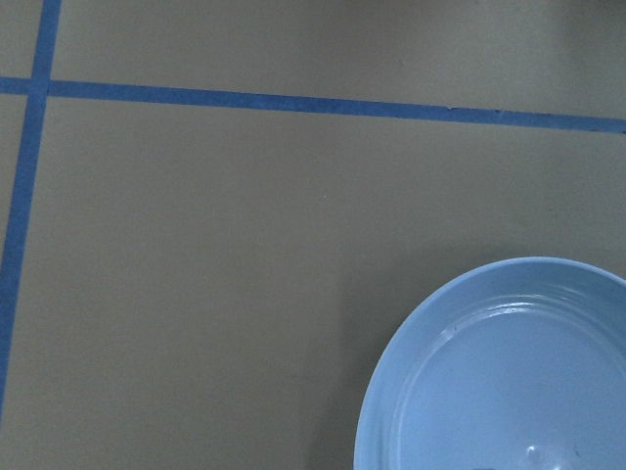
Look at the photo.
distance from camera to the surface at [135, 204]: 24.1 centimeters
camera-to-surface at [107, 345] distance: 22.4 centimeters
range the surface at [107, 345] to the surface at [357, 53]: 21.6 centimeters
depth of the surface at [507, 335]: 24.2 centimeters
